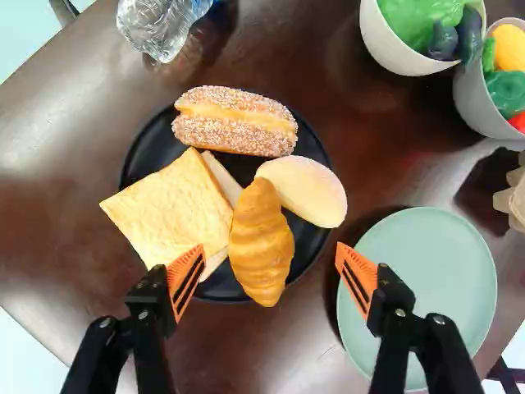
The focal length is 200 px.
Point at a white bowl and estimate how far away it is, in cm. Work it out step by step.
Location: (390, 52)
Edge pixels: (359, 19), (434, 72)
Size in pixels = sqrt((434 - 359)^2 + (72 - 19)^2) = 92 px
Actual size: about 11.9 cm
Depth = focal length * actual size / size in pixels = 200 * 11.9 / 92 = 25.9 cm
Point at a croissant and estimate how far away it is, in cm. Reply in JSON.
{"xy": [261, 246], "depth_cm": 18.1}
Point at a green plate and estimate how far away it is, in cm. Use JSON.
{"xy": [432, 248], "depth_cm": 28.0}
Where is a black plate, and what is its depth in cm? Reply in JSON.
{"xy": [156, 148], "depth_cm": 23.0}
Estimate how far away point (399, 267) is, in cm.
27.4
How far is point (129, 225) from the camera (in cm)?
19.7
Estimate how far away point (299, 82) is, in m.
0.267
